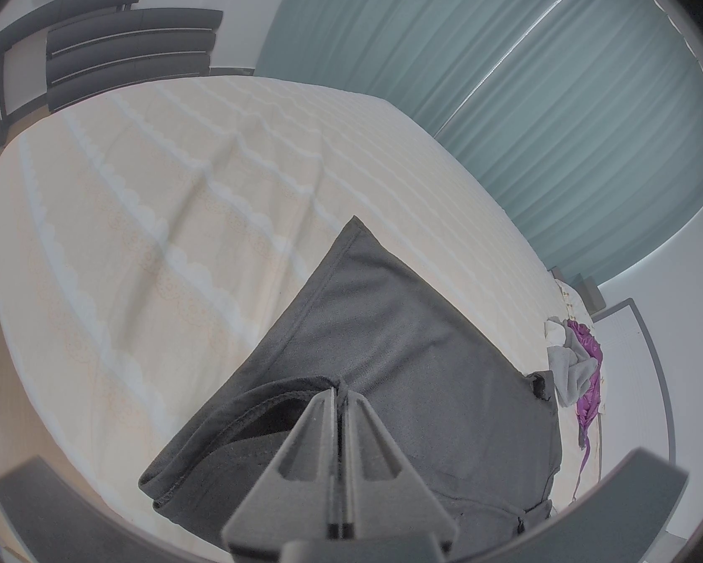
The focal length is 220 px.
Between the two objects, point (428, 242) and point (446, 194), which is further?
point (446, 194)

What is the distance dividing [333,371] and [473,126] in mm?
1591

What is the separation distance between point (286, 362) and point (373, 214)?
22.2cm

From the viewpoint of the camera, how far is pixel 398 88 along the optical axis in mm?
1130

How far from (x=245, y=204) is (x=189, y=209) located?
5.2cm

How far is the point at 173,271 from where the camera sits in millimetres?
126

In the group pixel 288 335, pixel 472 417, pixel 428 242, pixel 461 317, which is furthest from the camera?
pixel 428 242

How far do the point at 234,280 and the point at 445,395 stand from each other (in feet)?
0.729

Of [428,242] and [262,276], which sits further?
[428,242]

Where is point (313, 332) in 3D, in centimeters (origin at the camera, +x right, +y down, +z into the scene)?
(-2.8, 3.8, 16.1)

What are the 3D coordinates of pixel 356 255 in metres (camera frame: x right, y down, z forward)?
(0.006, -0.028, 0.227)

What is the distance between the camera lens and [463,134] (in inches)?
44.83

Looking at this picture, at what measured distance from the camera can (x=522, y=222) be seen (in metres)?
1.266

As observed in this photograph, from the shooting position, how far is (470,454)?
0.171 meters

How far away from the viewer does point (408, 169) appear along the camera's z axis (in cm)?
47.0

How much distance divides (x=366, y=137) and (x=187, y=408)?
0.560 meters

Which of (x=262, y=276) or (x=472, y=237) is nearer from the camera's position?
(x=262, y=276)

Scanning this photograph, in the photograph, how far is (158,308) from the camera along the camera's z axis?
0.110m

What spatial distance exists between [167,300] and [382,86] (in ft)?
5.655

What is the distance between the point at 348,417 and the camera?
0.069 m

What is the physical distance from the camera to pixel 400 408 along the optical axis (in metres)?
0.165

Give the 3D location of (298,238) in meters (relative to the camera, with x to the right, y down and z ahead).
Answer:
(-0.050, -0.041, 0.201)

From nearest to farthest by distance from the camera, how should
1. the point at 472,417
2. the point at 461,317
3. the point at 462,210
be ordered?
the point at 472,417 → the point at 461,317 → the point at 462,210
